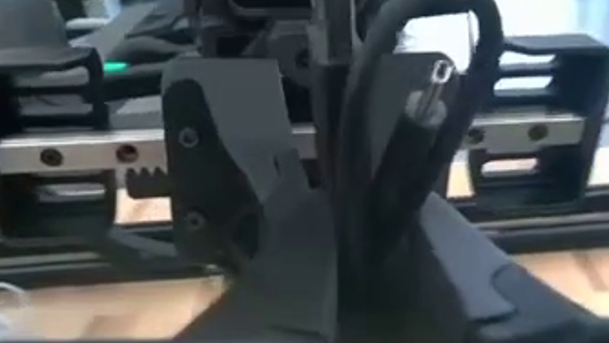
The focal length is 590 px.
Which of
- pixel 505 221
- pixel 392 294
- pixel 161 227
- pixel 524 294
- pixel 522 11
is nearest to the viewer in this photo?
pixel 524 294

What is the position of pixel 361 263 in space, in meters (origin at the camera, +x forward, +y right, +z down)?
(0.096, 0.009, 0.014)

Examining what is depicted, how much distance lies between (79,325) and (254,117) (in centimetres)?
43.3

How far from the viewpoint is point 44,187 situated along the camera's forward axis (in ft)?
0.58

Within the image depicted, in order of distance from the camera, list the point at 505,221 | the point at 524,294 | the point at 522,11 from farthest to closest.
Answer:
the point at 522,11 > the point at 505,221 > the point at 524,294

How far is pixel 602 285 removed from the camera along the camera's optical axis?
1.571 ft

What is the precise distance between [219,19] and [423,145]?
114 mm

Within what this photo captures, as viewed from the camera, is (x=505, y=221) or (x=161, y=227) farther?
(x=161, y=227)

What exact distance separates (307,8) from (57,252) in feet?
1.64

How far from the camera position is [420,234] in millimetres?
87

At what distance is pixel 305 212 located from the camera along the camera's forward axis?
9.6cm

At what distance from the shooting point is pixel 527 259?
0.52m

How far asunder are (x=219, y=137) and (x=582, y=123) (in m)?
0.11

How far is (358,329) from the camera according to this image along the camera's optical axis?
0.333 ft

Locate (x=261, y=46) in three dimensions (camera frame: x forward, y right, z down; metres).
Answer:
(0.178, -0.013, -0.038)

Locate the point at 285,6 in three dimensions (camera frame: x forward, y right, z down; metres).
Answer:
(0.173, -0.006, -0.049)

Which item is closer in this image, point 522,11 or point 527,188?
point 527,188

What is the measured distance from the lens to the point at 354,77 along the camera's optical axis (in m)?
0.09

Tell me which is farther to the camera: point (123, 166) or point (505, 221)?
point (505, 221)

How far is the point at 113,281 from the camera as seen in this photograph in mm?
562

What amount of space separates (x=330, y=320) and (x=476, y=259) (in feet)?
0.08

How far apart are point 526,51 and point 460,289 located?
122 mm

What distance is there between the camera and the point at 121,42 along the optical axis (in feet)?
3.28
